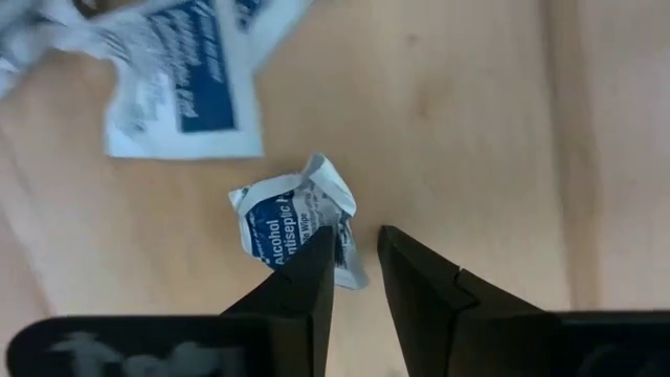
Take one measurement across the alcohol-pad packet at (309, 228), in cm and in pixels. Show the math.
Physical size ≈ 3.5 cm
Edges: (243, 247), (349, 218)
Size in the image = sqrt((349 - 243)^2 + (247 - 218)^2) = 110 px
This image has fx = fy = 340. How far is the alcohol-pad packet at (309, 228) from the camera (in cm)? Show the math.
Depth = focal length * physical size / size in the image = 340 * 3.5 / 110 = 10.8 cm
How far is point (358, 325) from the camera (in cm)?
12.0
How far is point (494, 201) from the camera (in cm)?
10.5
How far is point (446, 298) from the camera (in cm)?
6.8
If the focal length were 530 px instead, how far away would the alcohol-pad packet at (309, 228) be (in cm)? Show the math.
Depth = focal length * physical size / size in the image = 530 * 3.5 / 110 = 16.9 cm
